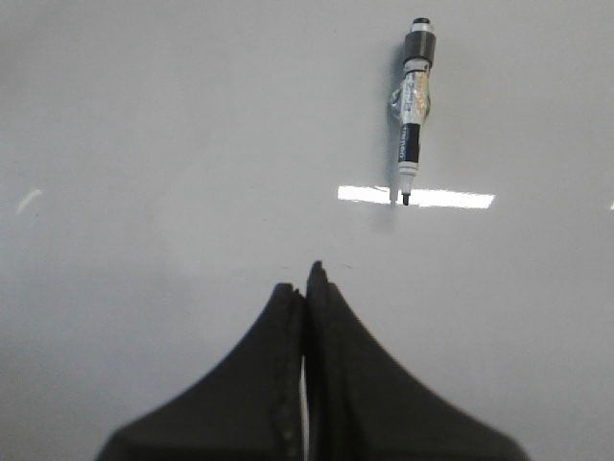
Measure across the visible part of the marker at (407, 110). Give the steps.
Physical size: about 2.6 cm
Endpoints: (393, 109), (428, 113)
Size in pixels = sqrt((428 - 393)^2 + (113 - 109)^2) = 35 px
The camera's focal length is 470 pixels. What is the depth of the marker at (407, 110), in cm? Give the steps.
Depth = focal length * physical size / size in pixels = 470 * 2.6 / 35 = 34.9 cm
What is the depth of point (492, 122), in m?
0.365
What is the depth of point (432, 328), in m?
0.359
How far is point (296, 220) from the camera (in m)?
0.362
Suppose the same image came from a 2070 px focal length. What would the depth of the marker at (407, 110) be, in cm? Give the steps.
Depth = focal length * physical size / size in pixels = 2070 * 2.6 / 35 = 153.8 cm
